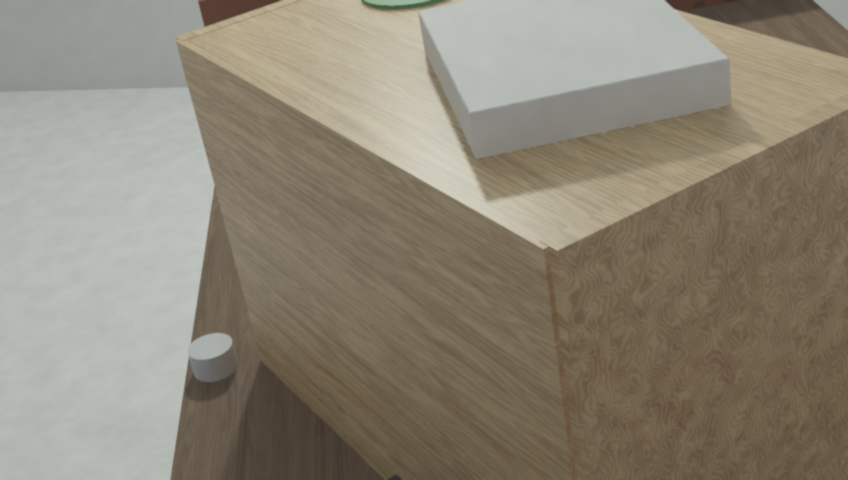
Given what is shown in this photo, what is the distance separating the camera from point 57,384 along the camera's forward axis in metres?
2.528

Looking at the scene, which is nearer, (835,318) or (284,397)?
(835,318)

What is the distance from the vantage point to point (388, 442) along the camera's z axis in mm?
977

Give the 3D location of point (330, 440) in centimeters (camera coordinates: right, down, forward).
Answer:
(-8.1, 17.4, 107.7)

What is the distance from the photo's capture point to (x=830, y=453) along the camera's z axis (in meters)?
0.851

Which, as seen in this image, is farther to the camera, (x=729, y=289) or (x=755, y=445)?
(x=755, y=445)

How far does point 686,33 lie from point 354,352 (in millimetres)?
355

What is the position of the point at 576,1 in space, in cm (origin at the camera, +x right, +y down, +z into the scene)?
(10.8, -16.9, 87.7)

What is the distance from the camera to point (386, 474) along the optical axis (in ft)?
3.320

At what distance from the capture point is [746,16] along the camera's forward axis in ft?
5.850

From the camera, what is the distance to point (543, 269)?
2.156 ft

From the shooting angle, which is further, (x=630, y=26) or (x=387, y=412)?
(x=387, y=412)

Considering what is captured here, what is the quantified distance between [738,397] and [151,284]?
2.215 m

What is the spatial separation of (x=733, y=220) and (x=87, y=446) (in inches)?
72.81

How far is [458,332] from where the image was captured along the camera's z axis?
30.77 inches

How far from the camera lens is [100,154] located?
3542mm

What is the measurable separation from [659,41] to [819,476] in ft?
1.053
